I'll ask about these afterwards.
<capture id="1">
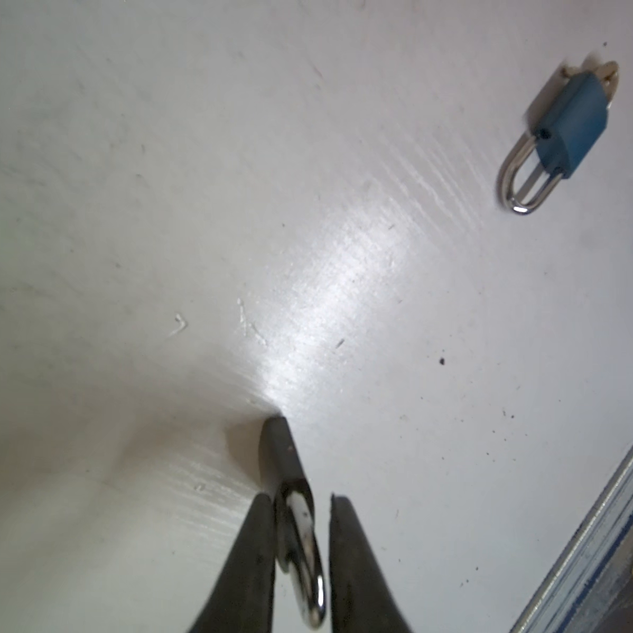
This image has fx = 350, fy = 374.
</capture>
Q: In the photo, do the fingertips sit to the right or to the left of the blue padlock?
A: left
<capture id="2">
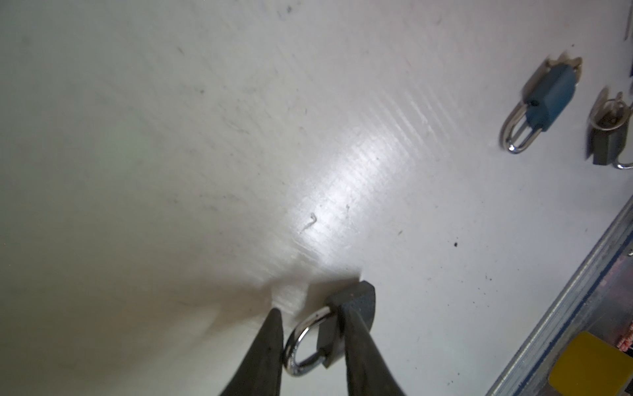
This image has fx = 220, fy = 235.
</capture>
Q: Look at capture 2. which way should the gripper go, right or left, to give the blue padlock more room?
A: left
